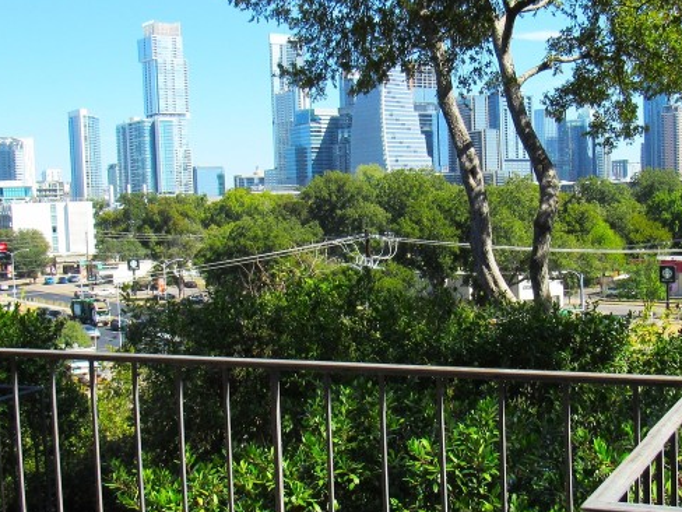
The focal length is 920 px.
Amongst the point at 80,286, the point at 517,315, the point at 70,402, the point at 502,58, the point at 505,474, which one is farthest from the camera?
the point at 80,286

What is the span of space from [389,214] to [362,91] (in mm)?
61451

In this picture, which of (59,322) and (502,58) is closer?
(59,322)

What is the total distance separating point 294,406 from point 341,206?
67.6 meters

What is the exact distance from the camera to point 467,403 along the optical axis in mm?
4693

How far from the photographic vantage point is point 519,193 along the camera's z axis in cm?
6454

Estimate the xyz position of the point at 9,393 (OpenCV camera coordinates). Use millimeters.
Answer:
(-1990, 831, 5609)

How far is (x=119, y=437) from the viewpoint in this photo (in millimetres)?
8418

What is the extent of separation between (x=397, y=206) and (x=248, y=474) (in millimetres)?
68228

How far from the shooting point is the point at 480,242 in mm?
10243

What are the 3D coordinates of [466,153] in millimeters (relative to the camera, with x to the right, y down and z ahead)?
(1449, -1181, 10528)

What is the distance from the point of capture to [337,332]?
23.2 feet

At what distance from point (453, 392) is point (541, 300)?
200cm

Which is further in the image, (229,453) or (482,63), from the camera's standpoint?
(482,63)

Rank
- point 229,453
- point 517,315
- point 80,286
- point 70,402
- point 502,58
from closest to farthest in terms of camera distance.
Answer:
point 229,453 < point 517,315 < point 70,402 < point 502,58 < point 80,286

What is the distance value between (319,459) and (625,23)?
26.0 ft

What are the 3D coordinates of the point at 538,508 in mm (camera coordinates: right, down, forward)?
(753, 959, 3432)

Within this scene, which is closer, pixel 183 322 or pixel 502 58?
pixel 183 322

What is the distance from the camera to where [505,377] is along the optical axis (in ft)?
8.39

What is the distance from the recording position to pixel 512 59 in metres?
10.6

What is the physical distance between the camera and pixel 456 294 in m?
7.59

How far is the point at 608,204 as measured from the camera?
70.4 m

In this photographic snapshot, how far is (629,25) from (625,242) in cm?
6341
